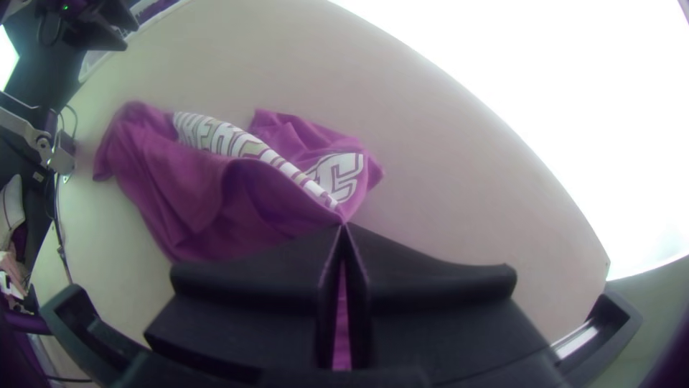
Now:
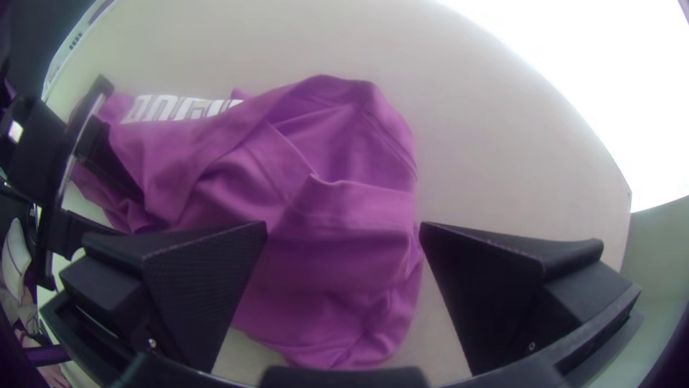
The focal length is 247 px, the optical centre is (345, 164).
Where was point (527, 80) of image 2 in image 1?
[526, 165]
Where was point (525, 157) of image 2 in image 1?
[511, 230]
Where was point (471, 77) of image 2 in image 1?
[479, 161]
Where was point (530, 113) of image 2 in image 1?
[523, 193]
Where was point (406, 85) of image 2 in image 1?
[428, 165]
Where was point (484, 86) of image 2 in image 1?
[488, 170]
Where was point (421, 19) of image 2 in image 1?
[448, 104]
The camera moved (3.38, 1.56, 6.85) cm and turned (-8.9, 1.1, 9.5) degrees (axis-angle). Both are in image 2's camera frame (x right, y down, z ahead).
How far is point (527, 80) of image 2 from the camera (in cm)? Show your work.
Same point in image 1: (526, 165)
Lens distortion: too large to triangulate
Depth ≈ 24.5 cm
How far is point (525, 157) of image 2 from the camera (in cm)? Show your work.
Same point in image 1: (511, 230)
Lens distortion: too large to triangulate
Depth ≈ 21.5 cm
